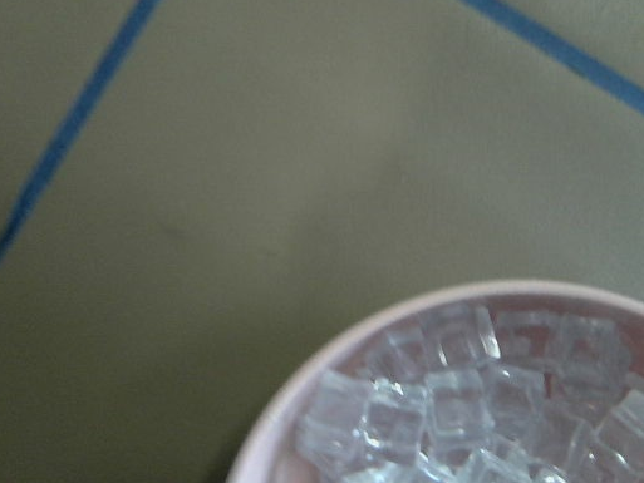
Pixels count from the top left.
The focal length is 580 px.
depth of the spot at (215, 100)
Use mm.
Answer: Approximately 289 mm.
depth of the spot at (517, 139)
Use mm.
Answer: Approximately 277 mm.
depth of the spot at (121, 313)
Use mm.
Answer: Approximately 294 mm.
